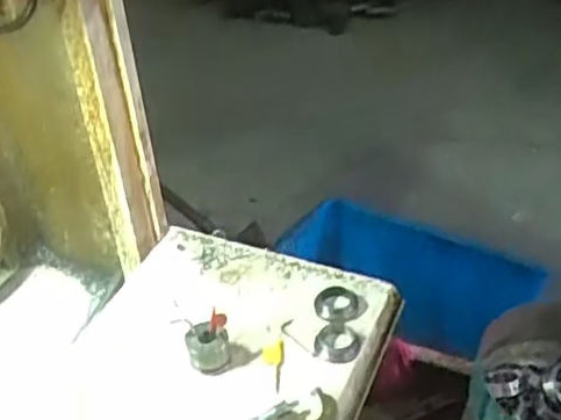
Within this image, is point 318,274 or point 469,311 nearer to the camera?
point 318,274

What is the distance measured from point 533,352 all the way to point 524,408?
0.273 ft

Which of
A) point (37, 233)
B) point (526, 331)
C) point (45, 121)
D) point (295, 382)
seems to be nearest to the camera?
point (295, 382)

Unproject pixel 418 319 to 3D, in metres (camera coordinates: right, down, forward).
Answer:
(0.324, 0.258, 1.738)

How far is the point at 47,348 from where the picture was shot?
113.6 cm

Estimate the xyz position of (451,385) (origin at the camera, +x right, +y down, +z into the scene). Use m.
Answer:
(0.234, 0.241, 1.017)

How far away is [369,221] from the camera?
67.53 inches

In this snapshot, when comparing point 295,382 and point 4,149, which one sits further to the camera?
point 4,149

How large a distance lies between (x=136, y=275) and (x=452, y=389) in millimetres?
457

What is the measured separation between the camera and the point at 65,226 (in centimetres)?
127.1

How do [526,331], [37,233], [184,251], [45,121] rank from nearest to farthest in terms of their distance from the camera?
[526,331]
[184,251]
[45,121]
[37,233]

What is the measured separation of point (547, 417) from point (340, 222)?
91.7 cm

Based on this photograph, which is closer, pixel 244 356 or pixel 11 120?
pixel 244 356

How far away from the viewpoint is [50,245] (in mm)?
1308

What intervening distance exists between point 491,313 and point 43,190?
1131mm

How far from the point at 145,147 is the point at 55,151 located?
190mm

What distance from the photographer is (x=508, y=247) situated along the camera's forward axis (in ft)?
6.415

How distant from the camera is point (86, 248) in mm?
1265

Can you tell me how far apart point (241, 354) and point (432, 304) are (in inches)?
38.03

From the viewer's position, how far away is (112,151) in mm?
982

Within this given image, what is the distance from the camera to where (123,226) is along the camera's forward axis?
1043 mm

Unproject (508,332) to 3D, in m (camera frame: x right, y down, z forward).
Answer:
(0.274, 0.148, 0.897)

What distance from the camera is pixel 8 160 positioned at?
47.24 inches
